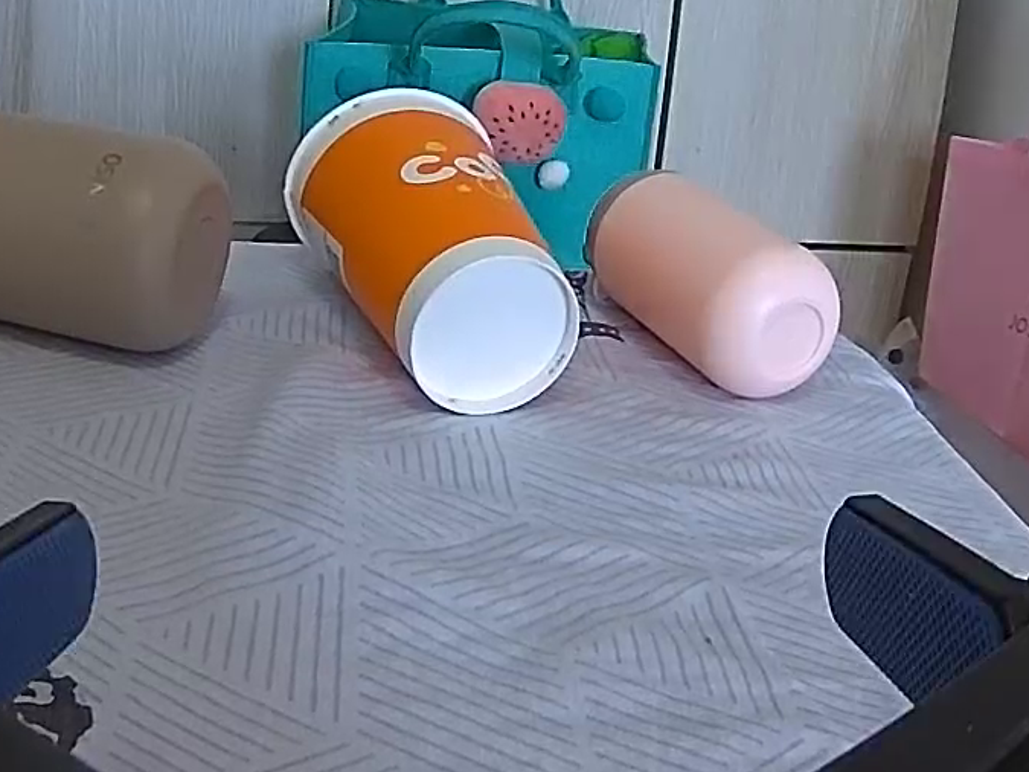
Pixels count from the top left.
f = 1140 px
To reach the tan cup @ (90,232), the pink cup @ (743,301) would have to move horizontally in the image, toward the left.
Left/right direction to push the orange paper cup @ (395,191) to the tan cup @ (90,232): left.
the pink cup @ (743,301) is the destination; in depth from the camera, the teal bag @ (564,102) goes closer
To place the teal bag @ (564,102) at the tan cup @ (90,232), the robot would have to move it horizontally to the left in the image.
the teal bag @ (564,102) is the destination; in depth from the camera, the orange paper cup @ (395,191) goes farther
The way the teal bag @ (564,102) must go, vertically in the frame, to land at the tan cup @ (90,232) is down.
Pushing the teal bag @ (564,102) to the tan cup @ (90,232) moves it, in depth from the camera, closer
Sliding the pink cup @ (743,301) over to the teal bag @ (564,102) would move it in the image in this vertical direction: up.
